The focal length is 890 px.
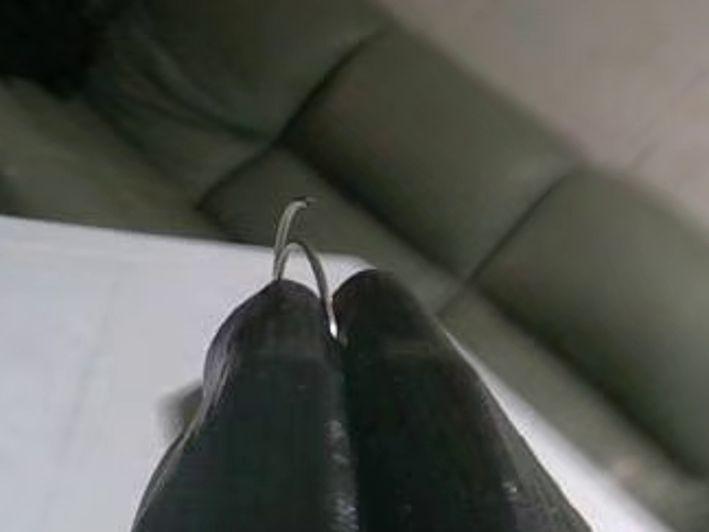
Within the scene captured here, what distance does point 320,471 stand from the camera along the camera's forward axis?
0.064 m

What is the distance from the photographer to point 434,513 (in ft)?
0.207

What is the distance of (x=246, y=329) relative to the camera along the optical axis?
0.082m

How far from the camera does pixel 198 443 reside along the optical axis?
0.067 metres

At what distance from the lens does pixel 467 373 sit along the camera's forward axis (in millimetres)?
76

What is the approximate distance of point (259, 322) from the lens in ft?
0.270

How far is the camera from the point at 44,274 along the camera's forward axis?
1.425ft
